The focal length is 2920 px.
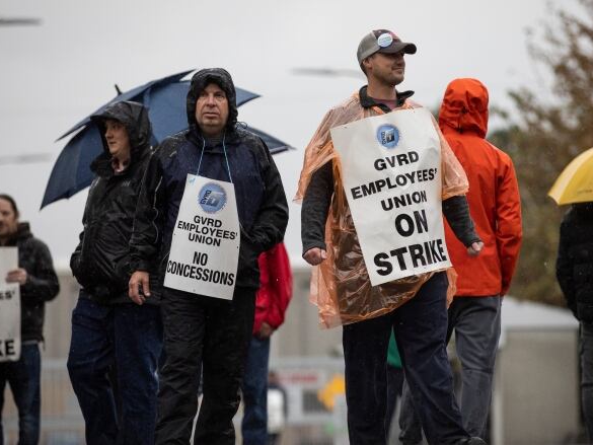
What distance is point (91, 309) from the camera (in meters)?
16.7

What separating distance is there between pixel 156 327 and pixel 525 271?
168 ft

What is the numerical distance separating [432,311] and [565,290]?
429 cm

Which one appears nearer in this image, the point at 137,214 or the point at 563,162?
the point at 137,214

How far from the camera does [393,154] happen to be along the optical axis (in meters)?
14.7

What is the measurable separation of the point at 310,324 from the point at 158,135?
4516cm

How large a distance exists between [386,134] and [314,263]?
3.26 feet

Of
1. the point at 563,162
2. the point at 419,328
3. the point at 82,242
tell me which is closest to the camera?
the point at 419,328

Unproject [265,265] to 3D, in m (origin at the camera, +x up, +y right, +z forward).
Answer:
(-0.28, -0.21, 19.50)

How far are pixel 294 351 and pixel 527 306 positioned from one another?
5.22 meters

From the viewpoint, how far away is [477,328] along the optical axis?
15847mm

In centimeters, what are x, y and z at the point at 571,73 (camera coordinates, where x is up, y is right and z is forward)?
(274, 505, 5373)

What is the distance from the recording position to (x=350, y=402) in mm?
14569

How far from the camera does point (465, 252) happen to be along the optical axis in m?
15.9

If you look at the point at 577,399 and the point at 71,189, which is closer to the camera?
the point at 71,189

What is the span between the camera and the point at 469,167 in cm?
1611

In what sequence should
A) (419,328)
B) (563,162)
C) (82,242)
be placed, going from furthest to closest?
(563,162), (82,242), (419,328)

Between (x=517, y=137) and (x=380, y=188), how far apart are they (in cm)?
4695

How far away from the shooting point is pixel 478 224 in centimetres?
1605

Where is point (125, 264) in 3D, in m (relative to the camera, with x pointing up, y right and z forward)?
(-0.23, -0.95, 16.16)

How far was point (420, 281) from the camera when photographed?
47.1 feet

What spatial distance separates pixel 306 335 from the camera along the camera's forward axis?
6411cm

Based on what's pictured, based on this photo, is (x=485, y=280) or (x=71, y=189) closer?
(x=485, y=280)
